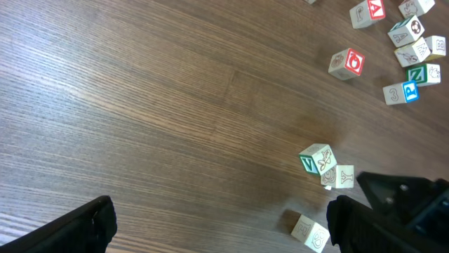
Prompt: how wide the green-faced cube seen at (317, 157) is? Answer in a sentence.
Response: That'd be about 40 mm.

